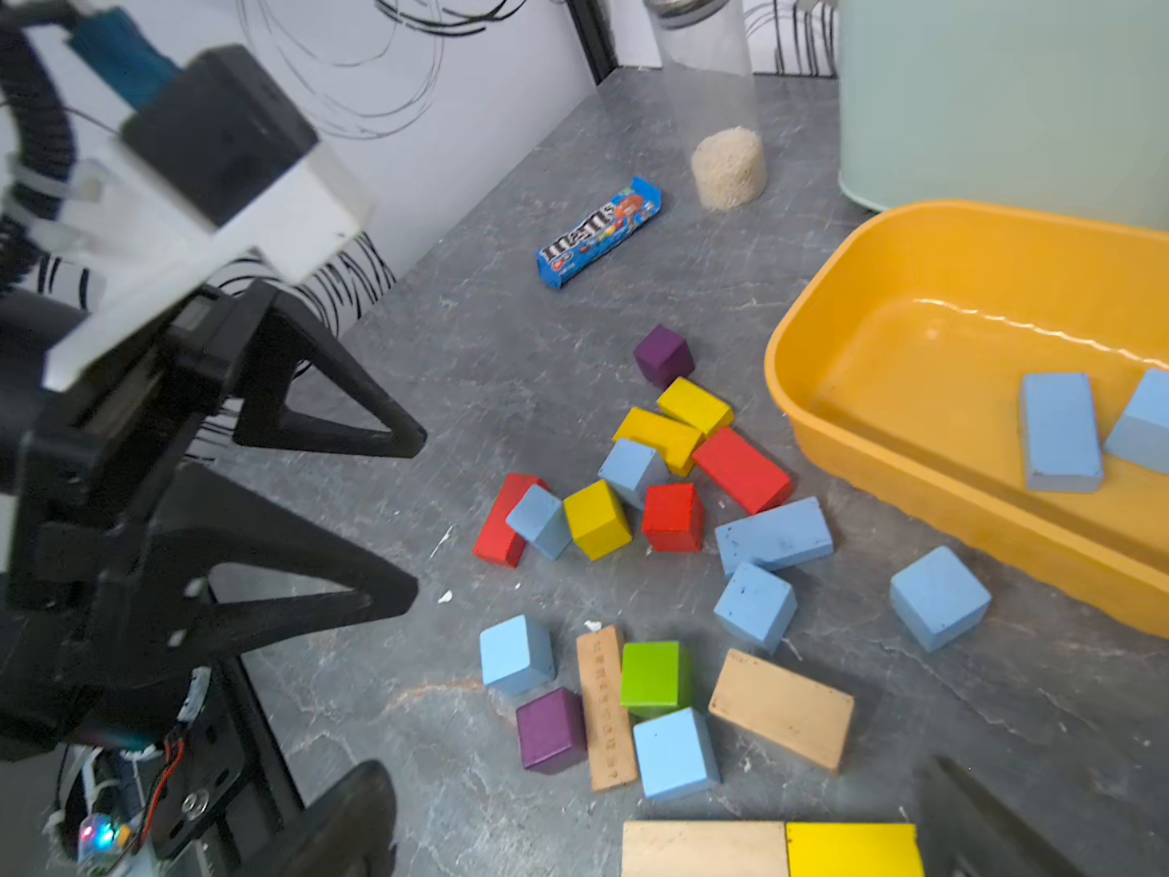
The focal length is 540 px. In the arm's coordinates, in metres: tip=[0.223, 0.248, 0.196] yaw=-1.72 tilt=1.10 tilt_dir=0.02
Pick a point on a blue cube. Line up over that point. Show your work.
Blue cube: at (673, 751)
Spot straight below the gripper: (781, 839)
Error right in the image ≈ -0.043 m
Error up in the image ≈ 0.032 m
Image right, in the arm's axes = (cos(yaw), sin(yaw)) = (cos(-1.72), sin(-1.72)) = (-0.149, -0.989)
Image up, in the arm's axes = (-sin(yaw), cos(yaw)) = (0.989, -0.149)
Move = error right * image right + error up * image up = -0.043 * (-0.149, -0.989) + 0.032 * (0.989, -0.149) = (0.038, 0.038) m
Goal = tip + move = (0.223, 0.248) + (0.038, 0.038) = (0.261, 0.286) m
Length of the move = sqrt(0.038^2 + 0.038^2) = 0.054 m
Lined up already (within 0.02 m)? 0.054 >= 0.02, so no
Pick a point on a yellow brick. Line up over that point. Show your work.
Yellow brick: at (854, 868)
Spot straight below the gripper: (781, 839)
Error right in the image ≈ 0.028 m
Error up in the image ≈ -0.009 m
Image right, in the arm's axes = (cos(yaw), sin(yaw)) = (cos(-1.72), sin(-1.72)) = (-0.149, -0.989)
Image up, in the arm's axes = (-sin(yaw), cos(yaw)) = (0.989, -0.149)
Move = error right * image right + error up * image up = 0.028 * (-0.149, -0.989) + (-0.009) * (0.989, -0.149) = (-0.013, -0.026) m
Goal = tip + move = (0.223, 0.248) + (-0.013, -0.026) = (0.210, 0.222) m
Length of the move = sqrt((-0.013)^2 + (-0.026)^2) = 0.029 m
Lined up already (within 0.02 m)? 0.029 >= 0.02, so no
